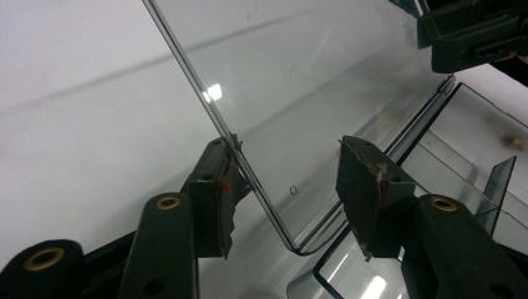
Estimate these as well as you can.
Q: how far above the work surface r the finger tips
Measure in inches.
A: 1.7 in.
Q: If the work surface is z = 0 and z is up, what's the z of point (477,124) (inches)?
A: 0.0 in.
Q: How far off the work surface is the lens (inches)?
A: 5.2 in.
